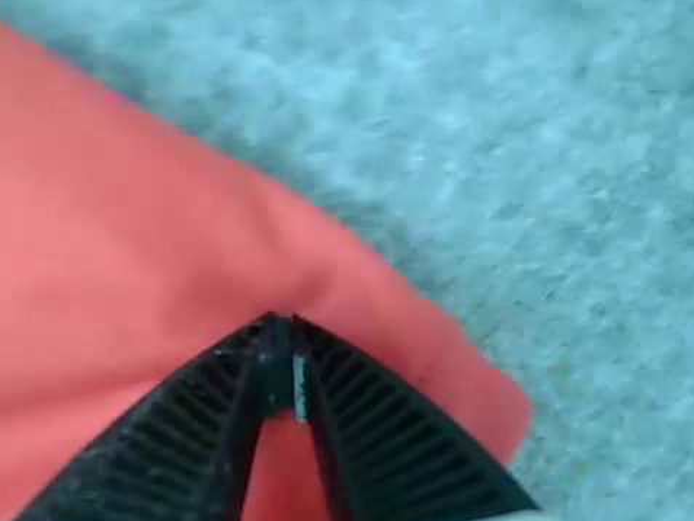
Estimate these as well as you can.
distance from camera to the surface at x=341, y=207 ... 4.9 inches
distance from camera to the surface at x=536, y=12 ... 4.8 inches
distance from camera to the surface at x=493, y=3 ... 4.7 inches
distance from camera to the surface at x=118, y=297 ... 4.6 inches
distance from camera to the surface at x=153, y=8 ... 4.3 inches
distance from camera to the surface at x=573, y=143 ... 5.1 inches
